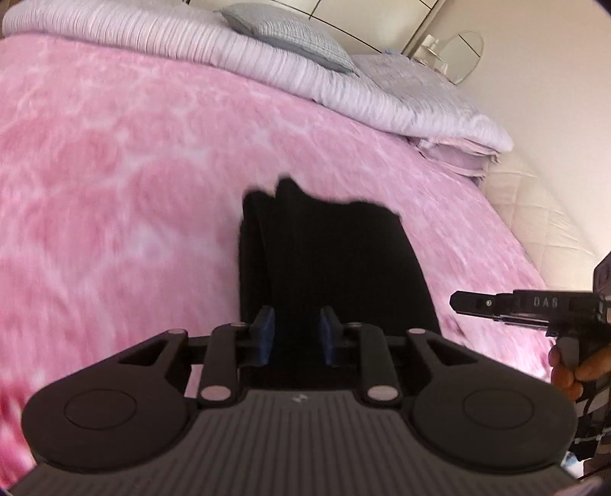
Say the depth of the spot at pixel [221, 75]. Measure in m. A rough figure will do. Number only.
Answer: 0.61
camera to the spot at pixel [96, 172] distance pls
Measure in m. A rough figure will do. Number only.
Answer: 0.26
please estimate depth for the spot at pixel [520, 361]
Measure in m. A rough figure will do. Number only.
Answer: 0.39
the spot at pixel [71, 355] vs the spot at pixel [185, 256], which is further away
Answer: spot at pixel [185, 256]
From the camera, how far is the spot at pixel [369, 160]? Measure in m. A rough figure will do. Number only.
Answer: 0.66
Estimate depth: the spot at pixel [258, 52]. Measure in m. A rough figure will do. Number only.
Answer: 0.61
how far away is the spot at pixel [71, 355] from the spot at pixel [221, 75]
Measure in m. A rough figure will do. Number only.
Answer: 0.69
